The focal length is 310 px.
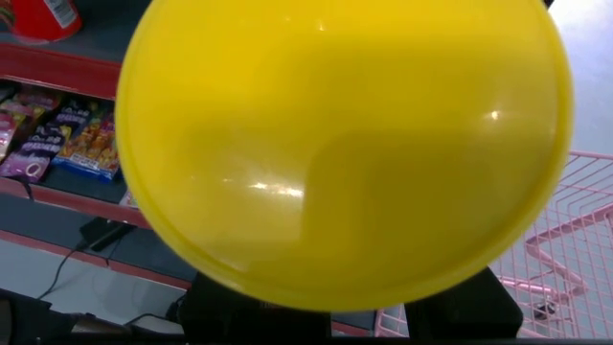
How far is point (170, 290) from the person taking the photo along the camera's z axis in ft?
3.513

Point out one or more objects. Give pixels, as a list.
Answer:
- pink wire cart (575, 250)

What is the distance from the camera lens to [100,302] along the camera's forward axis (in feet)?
3.484

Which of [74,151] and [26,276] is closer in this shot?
[74,151]

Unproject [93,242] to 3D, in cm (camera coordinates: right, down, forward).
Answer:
(-70.0, 22.9, 104.6)

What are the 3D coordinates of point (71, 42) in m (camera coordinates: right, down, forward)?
(-0.250, -0.141, 0.338)

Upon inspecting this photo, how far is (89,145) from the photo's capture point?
0.746 m

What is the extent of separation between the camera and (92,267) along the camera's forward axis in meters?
1.101

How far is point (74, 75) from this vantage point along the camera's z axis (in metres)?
0.335

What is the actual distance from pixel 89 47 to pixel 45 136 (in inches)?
24.01

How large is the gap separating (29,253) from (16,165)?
0.573 m

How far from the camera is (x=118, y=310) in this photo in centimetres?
105.0

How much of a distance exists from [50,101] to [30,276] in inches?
26.44

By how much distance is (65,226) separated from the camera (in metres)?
1.073

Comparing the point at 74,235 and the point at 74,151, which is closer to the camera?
the point at 74,151

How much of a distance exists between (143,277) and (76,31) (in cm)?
93.6

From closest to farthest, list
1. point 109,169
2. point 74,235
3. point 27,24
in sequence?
point 27,24, point 109,169, point 74,235

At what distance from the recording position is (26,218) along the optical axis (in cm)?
108.8
